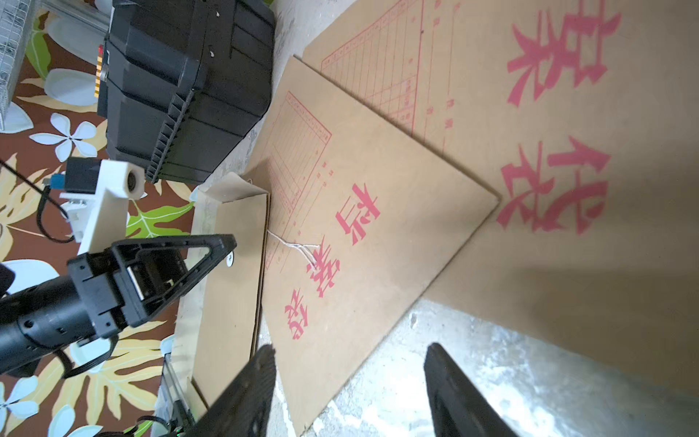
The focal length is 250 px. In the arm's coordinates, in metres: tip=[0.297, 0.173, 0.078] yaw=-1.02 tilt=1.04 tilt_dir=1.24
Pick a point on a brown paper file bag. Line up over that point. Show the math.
Brown paper file bag: pixel (367, 197)
Where the gripper would land: (437, 337)
Gap right in the picture ~ -0.044 m
Gap up in the picture ~ 0.087 m
Picture right, in the arm's axes = (cos(yaw), sin(yaw)) = (cos(-1.02), sin(-1.02)) = (0.523, -0.852)
Picture up, in the arm's axes = (-sin(yaw), cos(yaw)) = (0.852, 0.523)
Move = gap right * picture right + gap up * picture up = -0.044 * (0.523, -0.852) + 0.087 * (0.852, 0.523) = (0.051, 0.083) m
Goal = tip + move = (0.297, 0.173) + (0.051, 0.083) = (0.348, 0.256) m
Distance to move = sqrt(0.051**2 + 0.083**2) = 0.097 m
Lined up before the move (within 0.02 m)? 0.097 >= 0.02, so no
